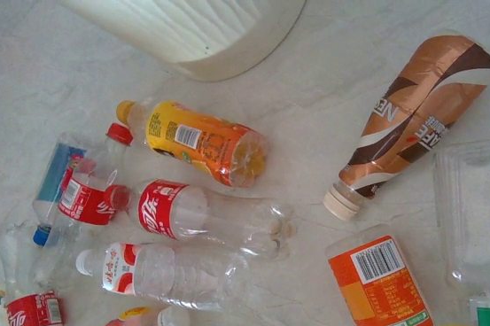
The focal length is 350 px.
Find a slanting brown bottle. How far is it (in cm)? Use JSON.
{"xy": [449, 70], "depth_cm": 24.8}
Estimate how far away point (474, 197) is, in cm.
25.4
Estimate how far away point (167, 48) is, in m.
0.34
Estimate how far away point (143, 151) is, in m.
0.46
